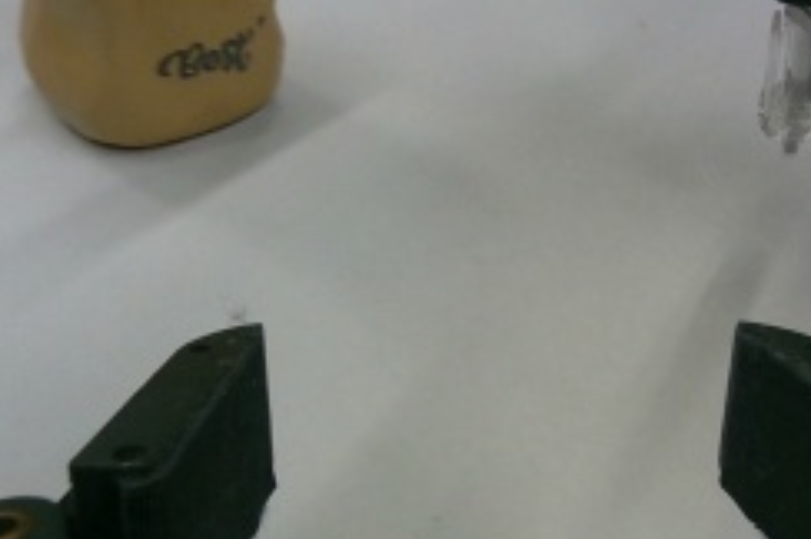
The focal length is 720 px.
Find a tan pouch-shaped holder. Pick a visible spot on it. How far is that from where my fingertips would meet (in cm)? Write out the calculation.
Where the fingertips would meet: pixel (502, 368), depth ~ 11.4 cm
Tan pouch-shaped holder: pixel (151, 28), depth ~ 20.9 cm
Ahead = object depth - fingertip depth = 20.9 - 11.4 = 9.5 cm
Right of the fingertips ~ -9.4 cm
Down from the fingertips ~ -9.2 cm
Distance = sqrt(ahead**2 + right**2 + down**2) = sqrt(9.5**2 + (-9.4)**2 + (-9.2)**2) = 16.2 cm
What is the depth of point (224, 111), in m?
0.246
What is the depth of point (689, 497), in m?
0.195
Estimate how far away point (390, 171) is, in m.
0.260
